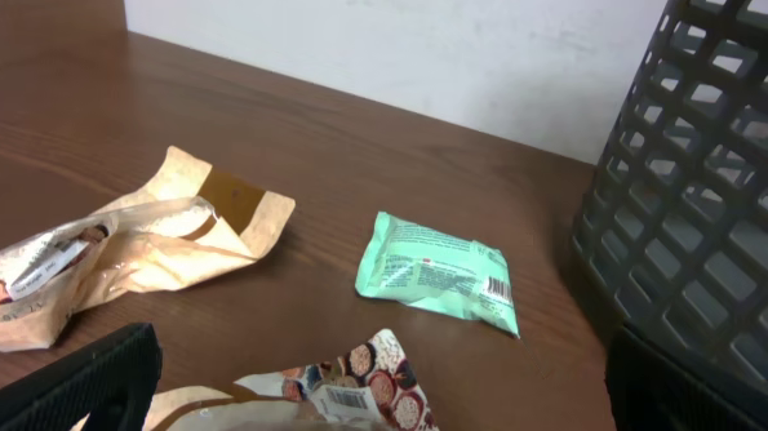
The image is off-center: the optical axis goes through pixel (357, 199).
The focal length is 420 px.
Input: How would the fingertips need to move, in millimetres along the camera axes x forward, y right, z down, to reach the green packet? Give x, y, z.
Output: (209, 53, 18)
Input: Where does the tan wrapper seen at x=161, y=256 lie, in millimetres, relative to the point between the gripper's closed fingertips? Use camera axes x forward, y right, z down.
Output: (179, -128, 4)
